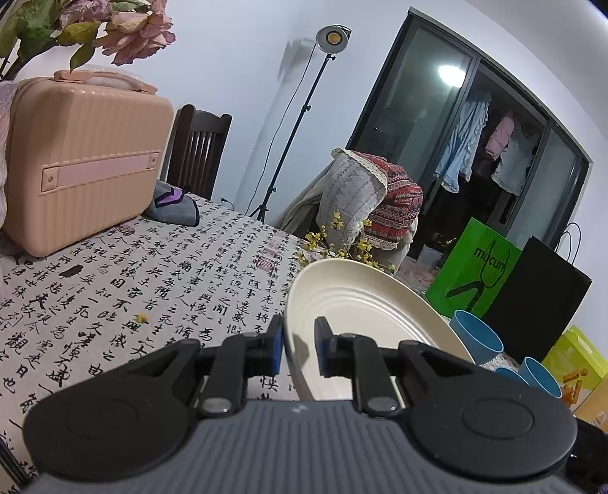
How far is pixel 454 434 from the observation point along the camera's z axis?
0.147 feet

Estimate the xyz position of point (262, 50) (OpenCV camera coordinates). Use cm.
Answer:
(-18.4, -99.1, 112.9)

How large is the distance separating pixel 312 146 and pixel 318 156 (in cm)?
8.2

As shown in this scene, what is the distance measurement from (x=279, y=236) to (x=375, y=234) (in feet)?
2.04

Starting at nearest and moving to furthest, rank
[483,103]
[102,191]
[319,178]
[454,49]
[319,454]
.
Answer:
[319,454]
[102,191]
[319,178]
[454,49]
[483,103]

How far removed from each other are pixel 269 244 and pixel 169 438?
0.64 m

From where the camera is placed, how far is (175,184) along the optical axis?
876mm

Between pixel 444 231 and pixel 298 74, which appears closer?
pixel 298 74

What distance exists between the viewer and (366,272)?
0.796 ft

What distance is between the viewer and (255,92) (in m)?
1.36

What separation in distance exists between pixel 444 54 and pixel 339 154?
5.120 feet

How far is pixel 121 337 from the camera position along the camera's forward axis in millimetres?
266

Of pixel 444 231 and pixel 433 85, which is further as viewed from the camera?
pixel 444 231

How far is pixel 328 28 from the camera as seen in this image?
1.30 m

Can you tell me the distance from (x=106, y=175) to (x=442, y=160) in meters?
2.91

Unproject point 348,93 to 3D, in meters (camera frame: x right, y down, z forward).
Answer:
(0.337, -1.112, 1.740)

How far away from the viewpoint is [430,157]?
199.9 cm

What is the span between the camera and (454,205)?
3431mm

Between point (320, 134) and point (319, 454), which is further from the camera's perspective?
point (320, 134)

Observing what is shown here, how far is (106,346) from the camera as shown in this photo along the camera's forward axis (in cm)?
24.5

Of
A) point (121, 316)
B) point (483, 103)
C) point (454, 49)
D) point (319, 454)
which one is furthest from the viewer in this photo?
point (483, 103)

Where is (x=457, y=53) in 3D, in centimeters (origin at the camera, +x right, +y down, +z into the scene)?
(129.5, -164.4, 163.7)

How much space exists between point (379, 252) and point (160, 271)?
1.16 m
